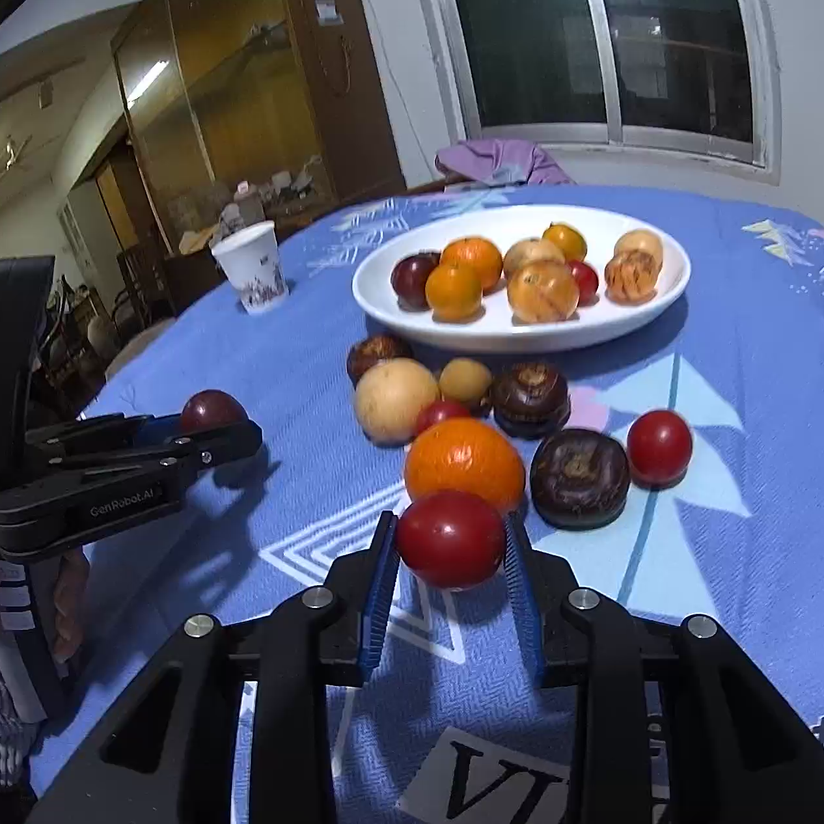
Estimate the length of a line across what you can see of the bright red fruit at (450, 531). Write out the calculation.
Real size: about 2.8 cm
Edges: (450, 490), (450, 588)
Size in pixels = 588 - 490 = 98 px
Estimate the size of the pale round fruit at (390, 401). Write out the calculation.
Real size: about 4.5 cm
Edges: (367, 435), (418, 362)
Size in pixels = sqrt((418 - 367)^2 + (435 - 362)^2) = 89 px
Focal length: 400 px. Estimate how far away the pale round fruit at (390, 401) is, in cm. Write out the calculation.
Distance = focal length * real size / size in pixels = 400 * 4.5 / 89 = 20.2 cm
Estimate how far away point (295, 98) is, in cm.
85.8
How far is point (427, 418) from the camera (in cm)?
18.4
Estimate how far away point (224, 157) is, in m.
1.275
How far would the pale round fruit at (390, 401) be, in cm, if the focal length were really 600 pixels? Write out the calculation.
Distance = focal length * real size / size in pixels = 600 * 4.5 / 89 = 30.3 cm
